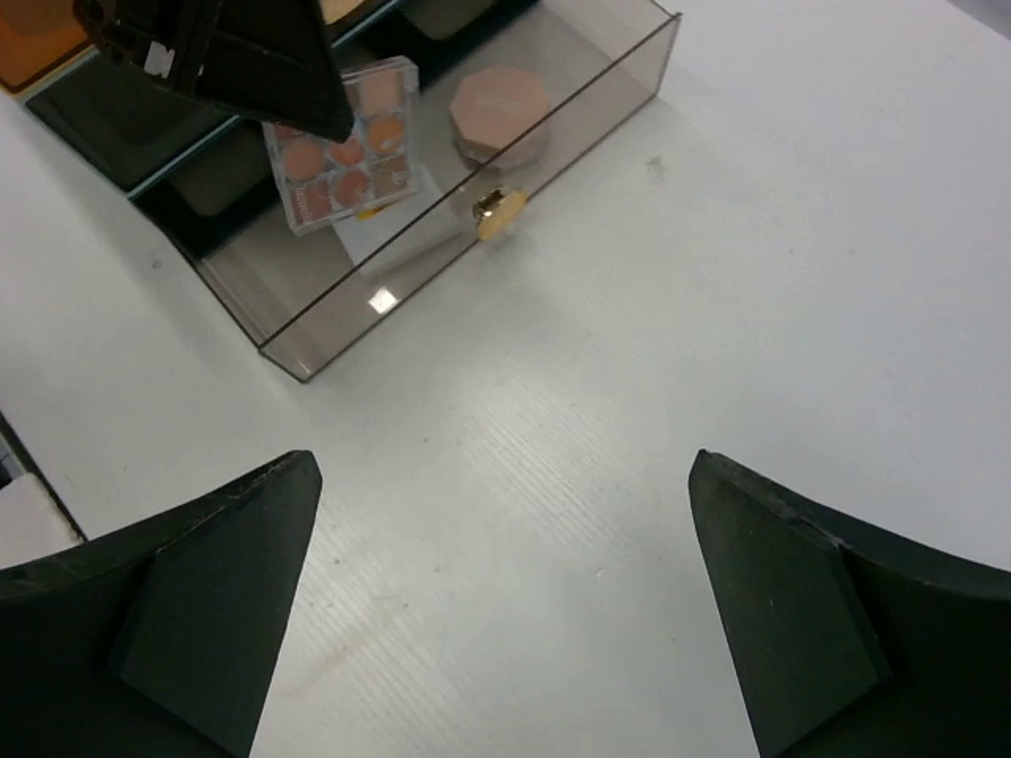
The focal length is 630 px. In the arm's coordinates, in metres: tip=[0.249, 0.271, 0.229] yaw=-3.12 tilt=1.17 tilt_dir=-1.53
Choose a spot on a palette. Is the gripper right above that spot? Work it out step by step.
Palette: at (327, 180)
Spot straight below the gripper: (524, 531)
Offset right in the image ≈ -0.089 m
Offset up in the image ≈ 0.153 m
Image right, in the arm's axes = (cos(yaw), sin(yaw)) = (cos(-3.12), sin(-3.12)) = (-1.000, -0.022)
Image up, in the arm's axes = (-sin(yaw), cos(yaw)) = (0.022, -1.000)
Move = offset right · image right + offset up · image up = -0.089 · (-1.000, -0.022) + 0.153 · (0.022, -1.000) = (0.092, -0.151) m
New position = tip + move = (0.249, 0.271) + (0.092, -0.151) = (0.341, 0.120) m
Distance to move = √(0.092² + (-0.151)²) = 0.177 m
Lined up (within 0.02 m)? 0.177 ≥ 0.02, so no
